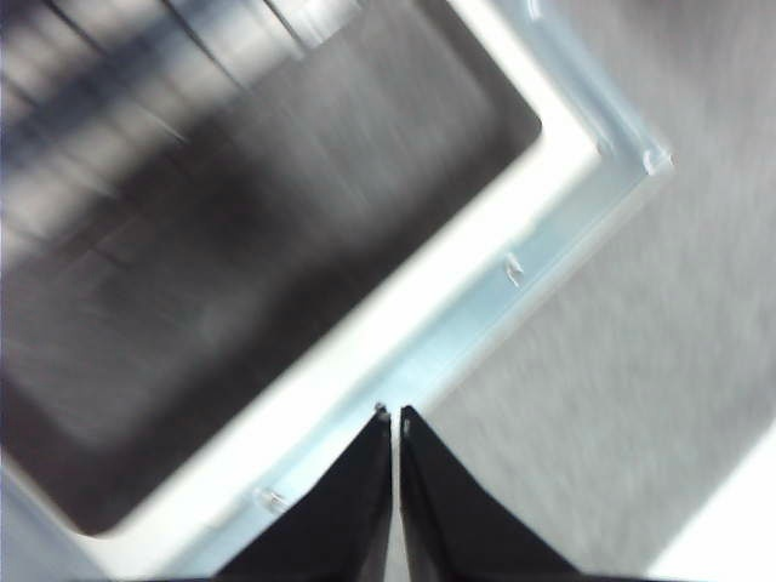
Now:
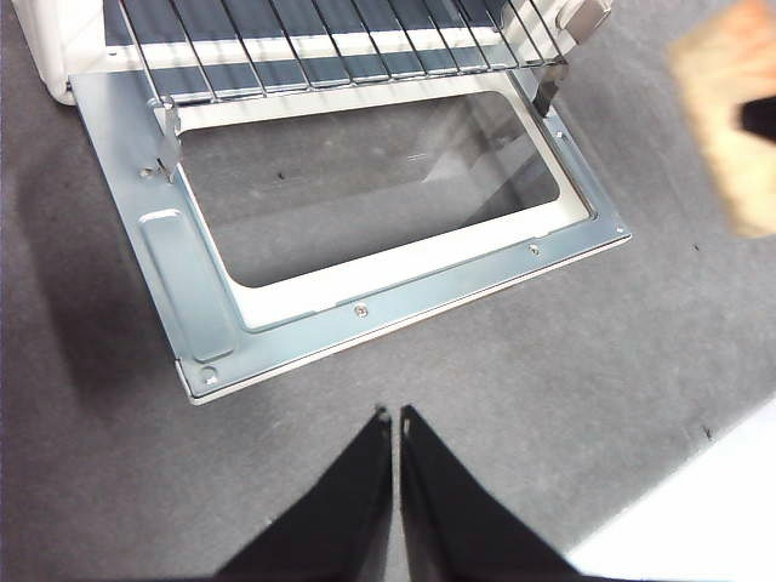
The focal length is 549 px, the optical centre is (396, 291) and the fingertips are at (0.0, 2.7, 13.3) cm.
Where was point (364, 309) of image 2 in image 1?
[277, 497]
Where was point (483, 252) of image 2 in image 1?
[433, 316]
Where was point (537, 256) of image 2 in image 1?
[520, 279]
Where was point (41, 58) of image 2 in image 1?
out of view
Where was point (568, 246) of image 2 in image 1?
[565, 231]
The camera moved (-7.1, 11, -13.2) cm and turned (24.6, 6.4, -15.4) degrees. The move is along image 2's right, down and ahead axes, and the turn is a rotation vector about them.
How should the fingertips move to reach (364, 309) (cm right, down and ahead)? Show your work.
Match in image 1: (277, 497)
Lens distortion: small
With the camera's turn undone = (277, 497) rotated by (-24.6, -6.4, 15.4) degrees = (53, 787)
Disparity in y = 787 - 309 = 478 px
Pixels from centre = 787 - 291 = 496 px
Depth = (focal length * move down - pixels from centre * move ahead) / disparity = (549 * 11 - 496 * (-13.2)) / 478 = (6039 - (-6547.2)) / 478 = 12586.2 / 478 = 26.3 cm
Right of the camera = (x - centre x) * depth / focal length = (364 - 396) * 26.3 / 549 = -1.5 cm
Down from the camera = (y - centre y) * depth / focal length = (309 - 291) * 26.3 / 549 = 0.9 cm
Offset = (right, down, depth) - fingertips = (-1.5, 0.9, 26.3) - (0.0, 2.7, 13.3) = (-1.5, -1.8, 13.0) cm
Between the fingers? no
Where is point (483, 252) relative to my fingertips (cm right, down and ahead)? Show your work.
Match in image 1: (433, 316)
Lens distortion: small
With the camera's turn undone = (433, 316) rotated by (-24.6, -6.4, 15.4) degrees = (328, 572)
Disparity in y = 572 - 252 = 320 px
Pixels from centre = 572 - 291 = 281 px
Depth = (focal length * move down - pixels from centre * move ahead) / disparity = (549 * 11 - 281 * (-13.2)) / 320 = (6039 - (-3709.2)) / 320 = 9748.2 / 320 = 30.5 cm
Right of the camera = (x - centre x) * depth / focal length = (483 - 396) * 30.5 / 549 = 4.8 cm
Down from the camera = (y - centre y) * depth / focal length = (252 - 291) * 30.5 / 549 = -2.2 cm
Offset = (right, down, depth) - fingertips = (4.8, -2.2, 30.5) - (0.0, 2.7, 13.3) = (4.8, -4.9, 17.2) cm
Between the fingers? no
